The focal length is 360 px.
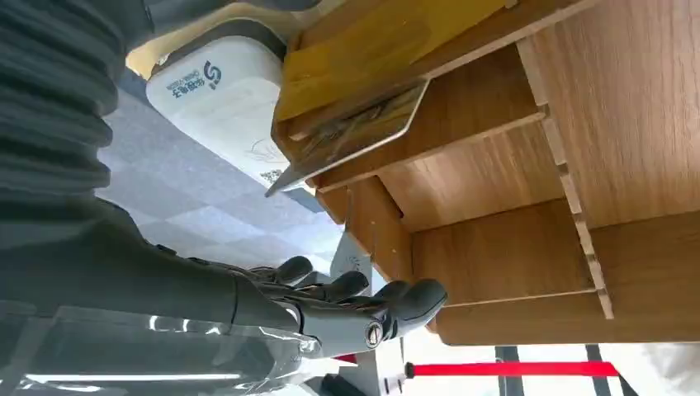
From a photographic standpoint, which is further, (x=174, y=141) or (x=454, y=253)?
(x=174, y=141)

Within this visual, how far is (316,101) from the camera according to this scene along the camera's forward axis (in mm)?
149

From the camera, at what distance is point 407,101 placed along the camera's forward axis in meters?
0.113

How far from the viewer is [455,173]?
19.9 centimetres

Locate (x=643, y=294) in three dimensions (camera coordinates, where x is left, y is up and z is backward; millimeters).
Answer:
(-146, -47, -176)

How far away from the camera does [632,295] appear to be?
17.8 centimetres

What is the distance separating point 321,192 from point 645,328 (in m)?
0.169

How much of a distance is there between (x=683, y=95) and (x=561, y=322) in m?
0.121

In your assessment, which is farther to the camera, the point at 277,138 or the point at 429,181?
the point at 429,181

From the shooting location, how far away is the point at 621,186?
17.8 cm

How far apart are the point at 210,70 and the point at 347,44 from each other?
2.82 inches

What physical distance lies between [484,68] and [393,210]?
0.365ft

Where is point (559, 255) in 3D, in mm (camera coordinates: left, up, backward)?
(-107, -28, -181)

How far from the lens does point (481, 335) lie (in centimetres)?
21.4

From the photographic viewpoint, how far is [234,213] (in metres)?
2.283

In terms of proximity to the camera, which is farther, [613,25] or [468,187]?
[468,187]

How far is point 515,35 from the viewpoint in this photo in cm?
10.3
